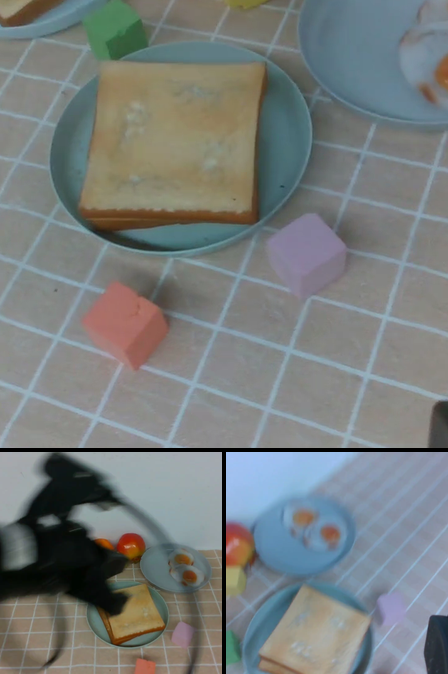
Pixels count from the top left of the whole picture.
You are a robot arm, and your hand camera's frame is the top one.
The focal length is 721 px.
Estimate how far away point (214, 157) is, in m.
0.469
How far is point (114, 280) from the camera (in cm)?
48.9
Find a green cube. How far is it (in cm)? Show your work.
Position in the image: (116, 31)
Edges: (87, 41), (139, 18)
Span in pixels = √((139 - 87)² + (41 - 18)²) = 57 px
Actual span ≈ 4.4 cm
Depth = focal length · actual span / span in pixels = 721 · 4.4 / 57 = 55.7 cm
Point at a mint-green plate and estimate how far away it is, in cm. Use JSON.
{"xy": [286, 141], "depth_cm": 51.8}
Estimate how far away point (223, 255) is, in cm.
48.7
